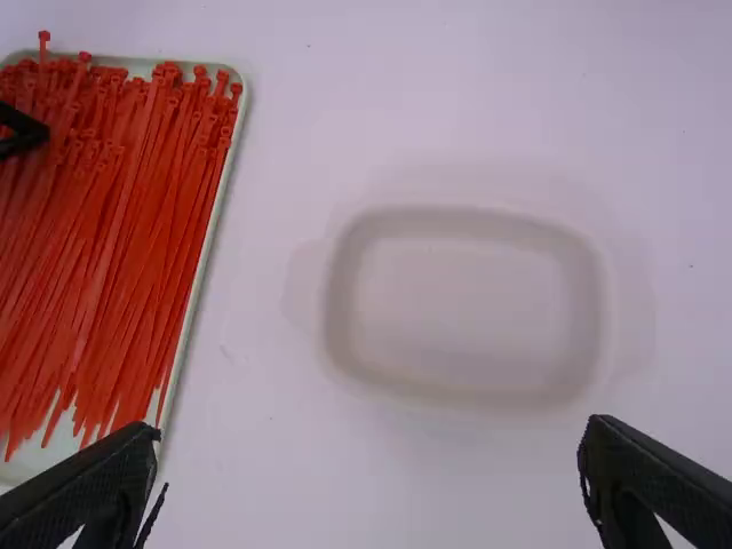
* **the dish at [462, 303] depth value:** 0.331 m
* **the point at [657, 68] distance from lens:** 0.355 m
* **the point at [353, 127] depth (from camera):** 0.378 m
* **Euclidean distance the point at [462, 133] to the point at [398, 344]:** 0.179 m
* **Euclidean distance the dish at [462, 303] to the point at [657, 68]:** 0.249 m
